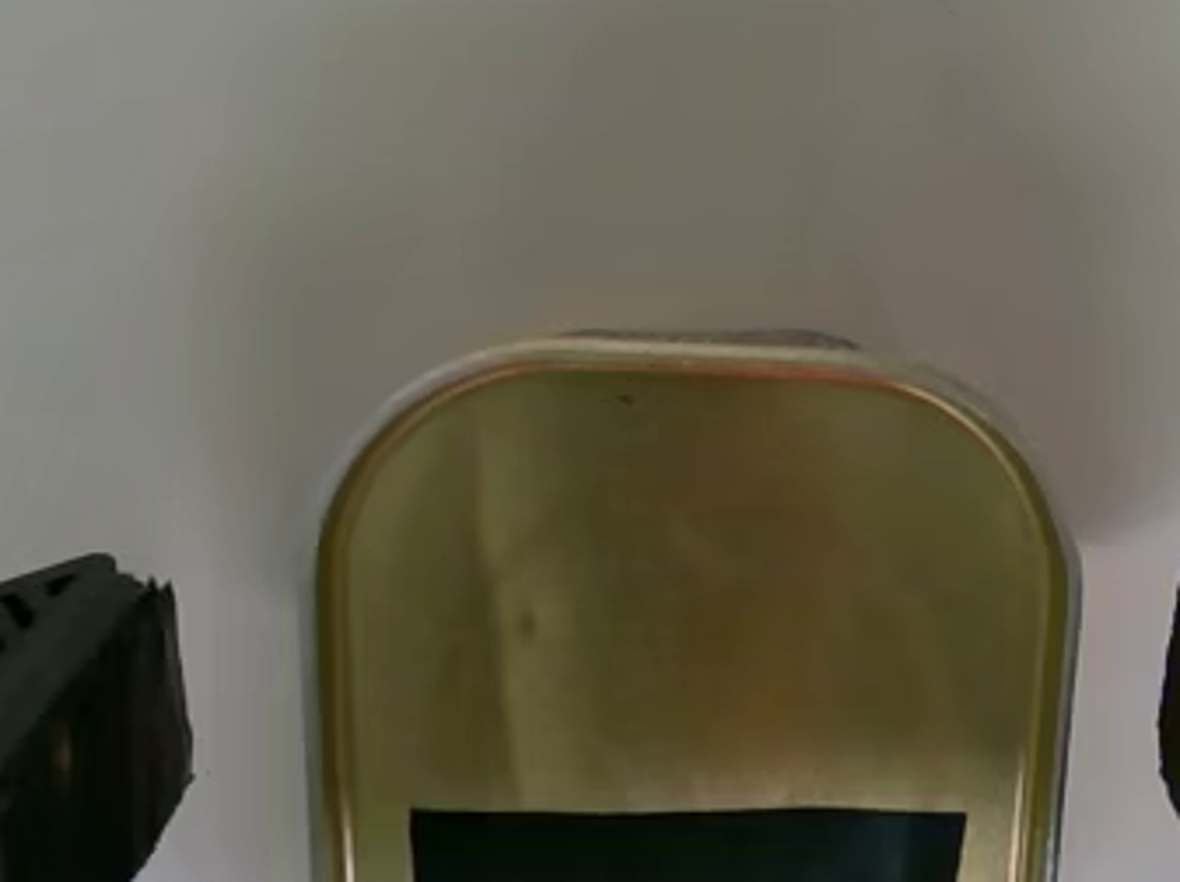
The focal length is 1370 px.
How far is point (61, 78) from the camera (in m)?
0.134
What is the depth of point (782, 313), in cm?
14.4
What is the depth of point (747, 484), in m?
0.101
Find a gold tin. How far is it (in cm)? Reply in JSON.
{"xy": [702, 596], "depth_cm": 10.3}
